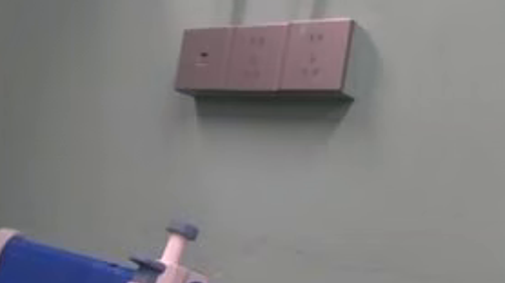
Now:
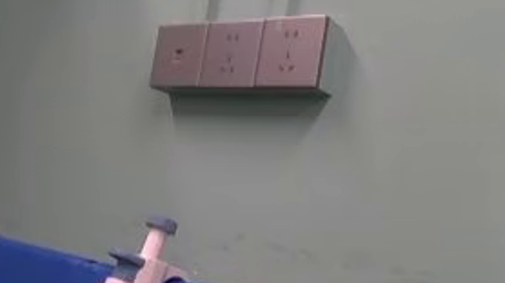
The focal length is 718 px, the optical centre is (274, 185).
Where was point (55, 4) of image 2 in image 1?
[82, 7]
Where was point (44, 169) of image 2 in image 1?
[70, 171]
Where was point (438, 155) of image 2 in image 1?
[463, 160]
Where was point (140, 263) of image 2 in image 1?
[161, 269]
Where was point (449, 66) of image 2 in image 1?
[475, 70]
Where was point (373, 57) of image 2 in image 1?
[398, 60]
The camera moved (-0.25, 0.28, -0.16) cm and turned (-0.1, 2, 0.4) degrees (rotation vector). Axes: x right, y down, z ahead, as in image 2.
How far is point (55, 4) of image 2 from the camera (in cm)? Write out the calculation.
In image 1: (82, 7)
Lens distortion: small
Corrected for the turn = (82, 7) rotated by (0.1, -2, -0.4) degrees = (54, 5)
Shift in x = 54 − 55 = -1 px, too small to triangulate
Depth ≈ 114.1 cm
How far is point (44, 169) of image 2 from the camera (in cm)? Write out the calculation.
In image 1: (70, 171)
Lens distortion: small
Corrected for the turn = (70, 171) rotated by (0.1, -2, -0.4) degrees = (43, 171)
Shift in y = 171 − 169 = 2 px, too small to triangulate
Depth ≈ 108.7 cm
